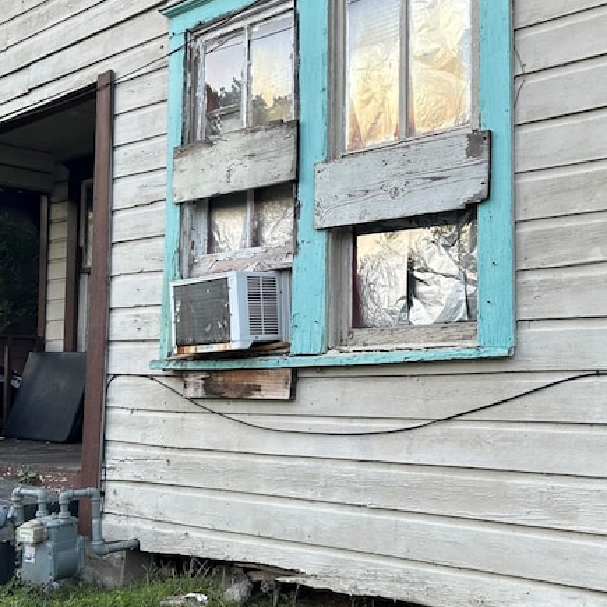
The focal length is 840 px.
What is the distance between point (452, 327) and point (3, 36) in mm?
4402

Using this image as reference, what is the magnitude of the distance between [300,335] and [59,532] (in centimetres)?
171

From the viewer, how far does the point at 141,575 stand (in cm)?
463

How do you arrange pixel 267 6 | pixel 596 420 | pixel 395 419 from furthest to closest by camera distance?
pixel 267 6 → pixel 395 419 → pixel 596 420

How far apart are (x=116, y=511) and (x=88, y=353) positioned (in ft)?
3.12

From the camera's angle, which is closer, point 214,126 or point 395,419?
point 395,419

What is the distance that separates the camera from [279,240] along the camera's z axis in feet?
13.9

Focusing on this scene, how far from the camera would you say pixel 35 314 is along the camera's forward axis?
28.0 ft

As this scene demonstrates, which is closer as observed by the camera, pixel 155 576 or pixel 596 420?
pixel 596 420

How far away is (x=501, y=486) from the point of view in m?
3.20

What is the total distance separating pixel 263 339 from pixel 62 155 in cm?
509

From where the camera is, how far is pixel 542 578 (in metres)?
3.05

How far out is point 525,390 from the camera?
318cm

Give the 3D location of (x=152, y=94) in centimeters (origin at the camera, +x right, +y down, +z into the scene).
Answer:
(-87, -121, 488)

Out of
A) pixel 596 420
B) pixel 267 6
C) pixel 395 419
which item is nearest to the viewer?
pixel 596 420

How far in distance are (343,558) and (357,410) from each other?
648 mm

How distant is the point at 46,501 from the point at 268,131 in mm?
2342

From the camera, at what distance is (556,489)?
3.05 metres

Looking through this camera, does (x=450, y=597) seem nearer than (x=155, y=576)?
Yes

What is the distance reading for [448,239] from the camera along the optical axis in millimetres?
3561

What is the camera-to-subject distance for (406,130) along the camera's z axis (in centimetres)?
370

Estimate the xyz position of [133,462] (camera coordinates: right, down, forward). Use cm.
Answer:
(-95, 89, 472)

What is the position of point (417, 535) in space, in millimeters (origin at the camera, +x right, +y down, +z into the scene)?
(470, 950, 3420)
